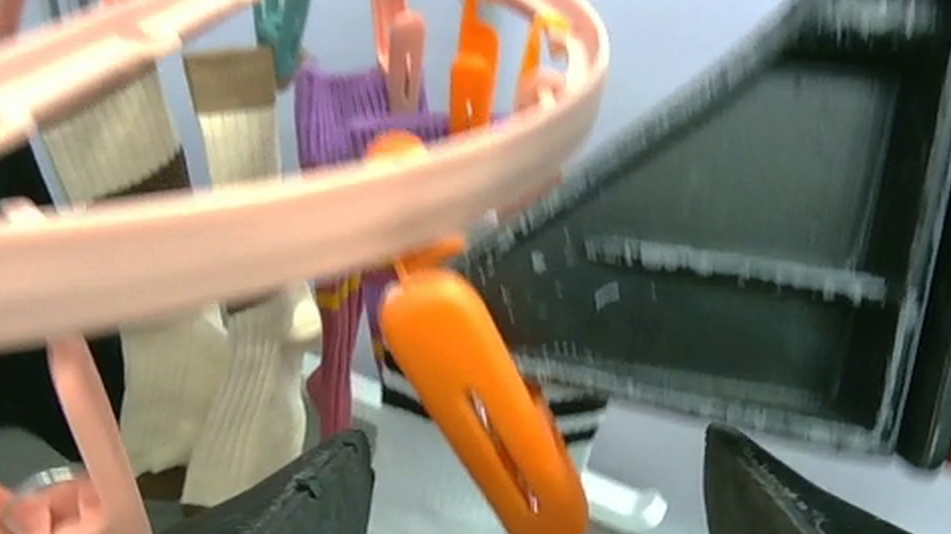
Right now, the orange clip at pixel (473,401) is 2.8 cm from the gripper tips.
